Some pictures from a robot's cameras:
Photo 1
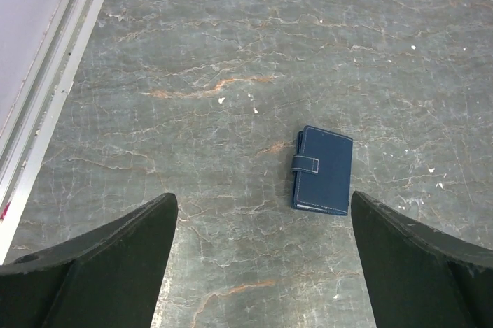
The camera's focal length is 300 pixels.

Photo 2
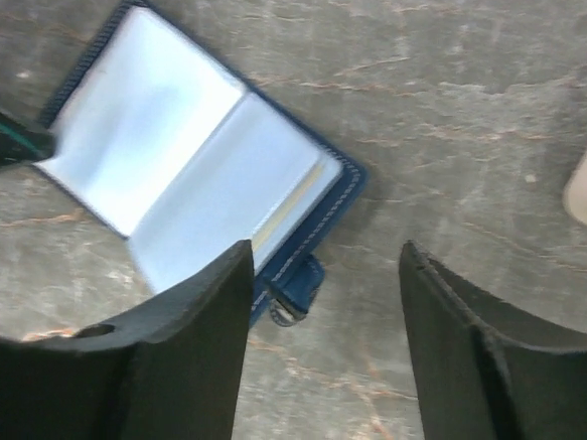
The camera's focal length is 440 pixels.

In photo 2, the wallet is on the left.
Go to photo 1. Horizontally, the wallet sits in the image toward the right.
